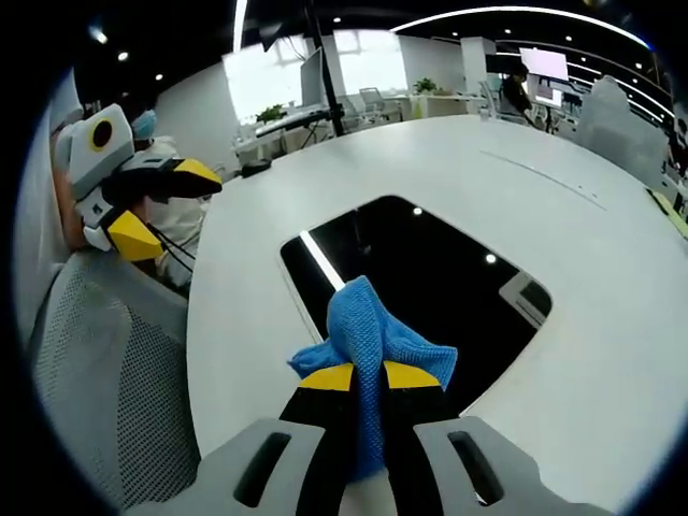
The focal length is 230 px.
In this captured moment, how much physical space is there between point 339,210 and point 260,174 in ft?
1.253

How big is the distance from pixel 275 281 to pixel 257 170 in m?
0.484

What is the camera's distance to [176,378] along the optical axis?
0.149 m

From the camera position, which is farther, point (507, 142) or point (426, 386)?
point (507, 142)

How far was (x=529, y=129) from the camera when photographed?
23.63 inches

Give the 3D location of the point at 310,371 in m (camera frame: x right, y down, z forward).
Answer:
(-0.028, 0.065, 0.124)

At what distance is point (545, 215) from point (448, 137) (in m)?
0.404

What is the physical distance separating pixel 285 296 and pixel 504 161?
1.448ft

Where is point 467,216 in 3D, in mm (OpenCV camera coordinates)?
(123, -52, 229)

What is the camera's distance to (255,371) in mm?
143

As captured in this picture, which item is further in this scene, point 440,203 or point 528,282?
point 440,203

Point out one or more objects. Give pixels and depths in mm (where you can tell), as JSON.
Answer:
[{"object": "cloth", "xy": [366, 320], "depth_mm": 122}, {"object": "grey mesh chair", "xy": [97, 366]}]

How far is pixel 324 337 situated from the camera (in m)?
0.154

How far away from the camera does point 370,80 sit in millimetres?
3454

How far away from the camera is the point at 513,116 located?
1.406m

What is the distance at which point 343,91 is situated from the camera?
11.115 ft

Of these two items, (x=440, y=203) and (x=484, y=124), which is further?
(x=484, y=124)

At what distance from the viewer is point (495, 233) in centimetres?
20.0
